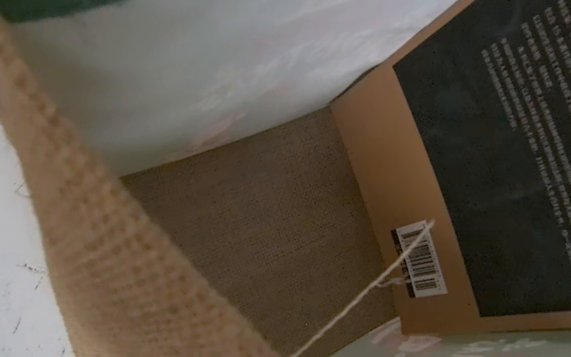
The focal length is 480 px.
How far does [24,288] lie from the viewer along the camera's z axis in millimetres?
273

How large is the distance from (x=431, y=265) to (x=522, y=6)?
0.141 metres

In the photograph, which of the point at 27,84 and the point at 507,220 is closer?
the point at 27,84

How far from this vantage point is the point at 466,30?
0.728 ft

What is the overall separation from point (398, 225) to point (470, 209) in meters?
0.059

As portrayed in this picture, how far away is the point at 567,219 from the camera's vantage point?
208 mm

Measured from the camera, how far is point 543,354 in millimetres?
211

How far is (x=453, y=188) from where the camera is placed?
0.257m

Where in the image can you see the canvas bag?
(111,263)

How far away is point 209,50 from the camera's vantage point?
0.515ft

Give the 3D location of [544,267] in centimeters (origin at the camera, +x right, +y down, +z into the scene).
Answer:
(12.5, 4.1, 22.0)

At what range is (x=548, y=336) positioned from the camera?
223 millimetres

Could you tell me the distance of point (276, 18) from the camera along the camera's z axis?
0.506 feet

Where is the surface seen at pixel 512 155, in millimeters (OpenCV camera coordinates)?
(108, -10, 224)

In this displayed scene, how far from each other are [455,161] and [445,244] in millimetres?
47

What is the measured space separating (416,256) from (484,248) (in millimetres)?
51

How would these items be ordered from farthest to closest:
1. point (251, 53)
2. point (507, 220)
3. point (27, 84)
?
point (507, 220) > point (251, 53) > point (27, 84)
